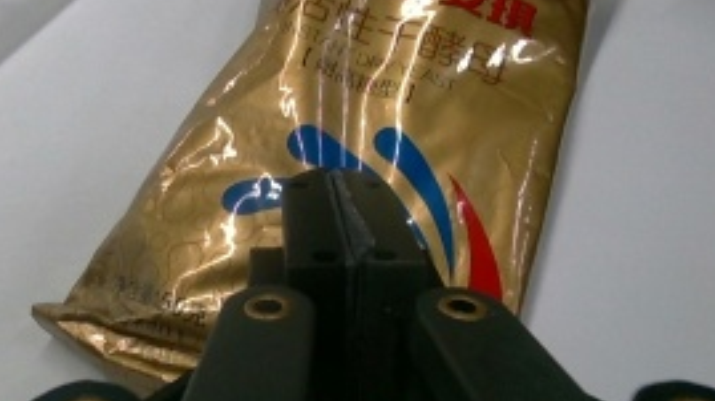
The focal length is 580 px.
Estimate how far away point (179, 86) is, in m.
0.17
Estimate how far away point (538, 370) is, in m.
0.06
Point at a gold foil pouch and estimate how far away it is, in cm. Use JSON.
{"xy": [400, 75], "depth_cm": 12.6}
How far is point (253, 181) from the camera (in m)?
0.11
